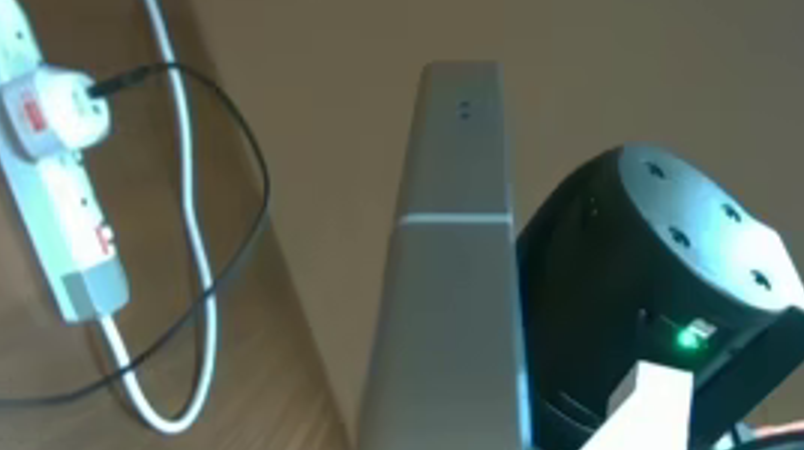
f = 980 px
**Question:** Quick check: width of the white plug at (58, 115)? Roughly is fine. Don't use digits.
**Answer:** Four centimetres.

